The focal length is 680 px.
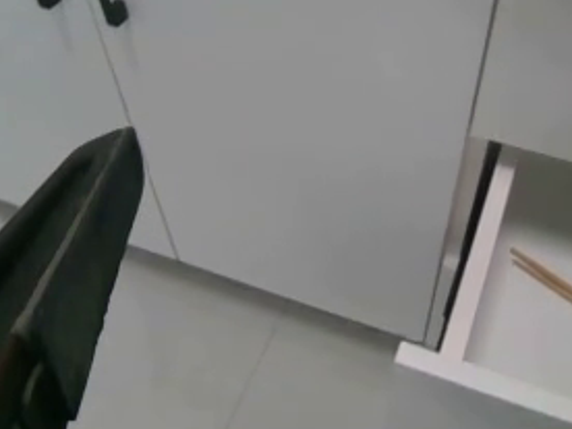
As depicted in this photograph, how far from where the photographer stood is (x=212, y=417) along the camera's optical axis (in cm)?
103.1

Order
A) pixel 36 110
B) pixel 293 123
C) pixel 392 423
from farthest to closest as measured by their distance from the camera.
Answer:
pixel 36 110 → pixel 293 123 → pixel 392 423

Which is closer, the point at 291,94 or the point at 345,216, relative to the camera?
the point at 291,94

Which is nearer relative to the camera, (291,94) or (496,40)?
(496,40)

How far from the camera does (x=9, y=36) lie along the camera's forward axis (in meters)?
0.78

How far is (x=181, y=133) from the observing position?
2.607ft

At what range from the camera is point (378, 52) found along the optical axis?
1.923 feet

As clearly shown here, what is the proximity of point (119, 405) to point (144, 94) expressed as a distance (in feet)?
1.66

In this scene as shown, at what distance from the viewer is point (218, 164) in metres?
0.81

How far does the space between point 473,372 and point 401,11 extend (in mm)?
284

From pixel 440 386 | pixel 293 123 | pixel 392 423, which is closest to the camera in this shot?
pixel 440 386

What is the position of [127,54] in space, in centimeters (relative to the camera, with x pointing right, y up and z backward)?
(-16.6, 16.8, -72.6)

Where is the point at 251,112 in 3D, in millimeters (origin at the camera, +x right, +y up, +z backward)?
(-37, 107, -715)

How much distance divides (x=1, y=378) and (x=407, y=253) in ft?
2.42

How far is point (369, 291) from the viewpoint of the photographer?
35.23 inches

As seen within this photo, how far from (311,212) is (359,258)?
89mm

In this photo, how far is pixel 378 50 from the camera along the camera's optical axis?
23.00 inches

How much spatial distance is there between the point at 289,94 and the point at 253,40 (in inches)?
2.59

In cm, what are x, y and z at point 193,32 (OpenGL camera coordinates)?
(-8.9, 17.5, -65.8)

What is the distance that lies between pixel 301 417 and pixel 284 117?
50.8cm

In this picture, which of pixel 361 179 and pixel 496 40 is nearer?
pixel 496 40

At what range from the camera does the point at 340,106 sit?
25.85 inches

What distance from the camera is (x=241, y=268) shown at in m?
0.98
